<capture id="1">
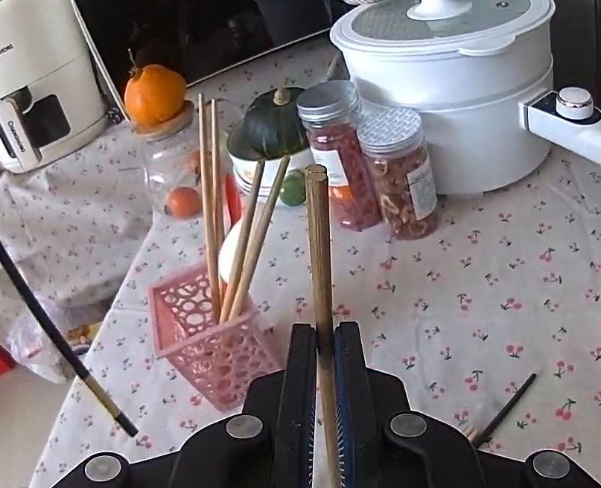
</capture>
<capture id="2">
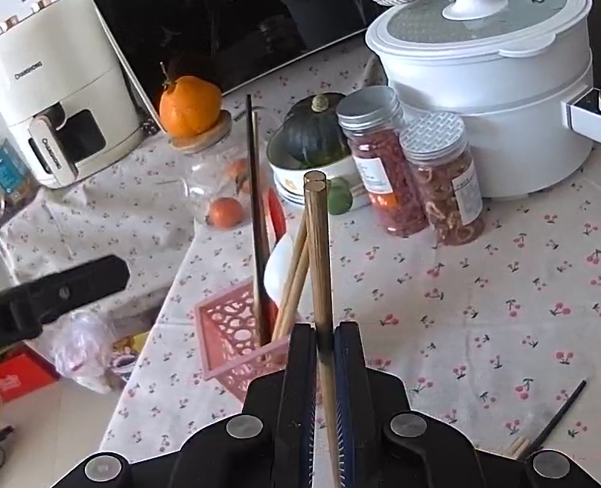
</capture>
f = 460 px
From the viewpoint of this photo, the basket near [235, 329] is 38.0 cm away.
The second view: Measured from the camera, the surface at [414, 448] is 7.4 cm away.
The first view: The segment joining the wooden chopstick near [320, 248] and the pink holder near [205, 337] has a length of 19.8 cm.
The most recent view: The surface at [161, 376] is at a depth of 45.2 cm.
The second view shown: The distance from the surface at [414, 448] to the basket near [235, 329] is 31.7 cm.
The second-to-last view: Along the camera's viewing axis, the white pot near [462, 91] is 35.9 cm out.
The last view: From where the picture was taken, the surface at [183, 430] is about 39.6 cm away.
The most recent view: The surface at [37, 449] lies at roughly 86.3 cm from the camera.
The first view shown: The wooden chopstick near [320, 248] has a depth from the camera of 12.6 cm.
